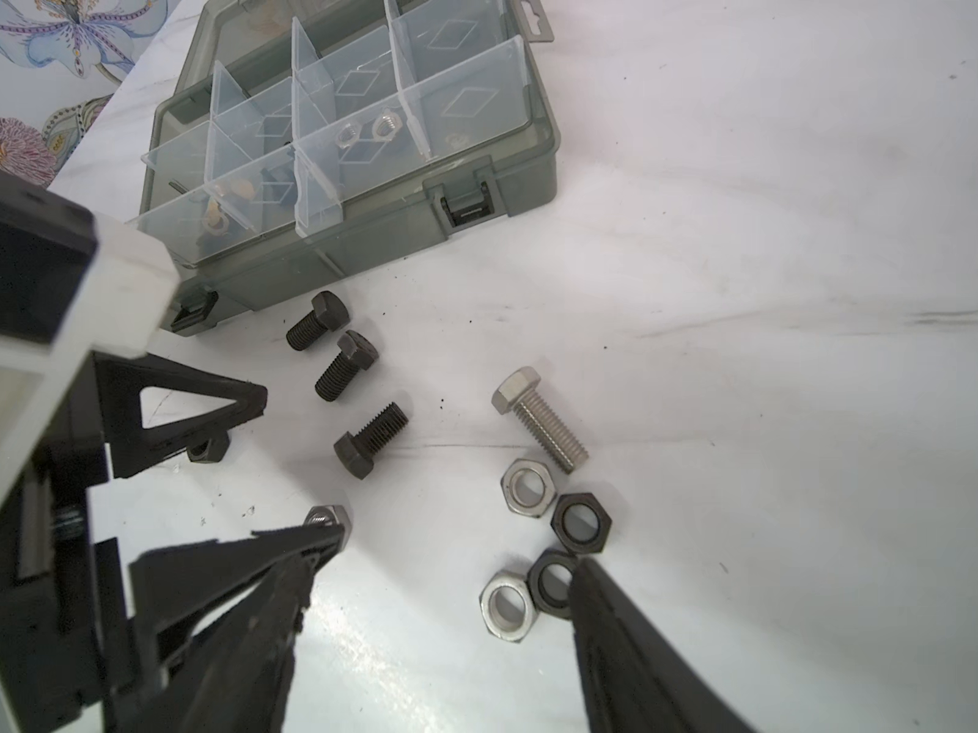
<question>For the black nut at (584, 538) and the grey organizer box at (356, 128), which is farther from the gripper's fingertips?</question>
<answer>grey organizer box</answer>
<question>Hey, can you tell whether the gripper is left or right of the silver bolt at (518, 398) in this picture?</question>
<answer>left</answer>
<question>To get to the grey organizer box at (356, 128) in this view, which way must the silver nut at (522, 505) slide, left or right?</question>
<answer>left</answer>
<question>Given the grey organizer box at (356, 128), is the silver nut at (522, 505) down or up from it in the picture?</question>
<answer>down</answer>
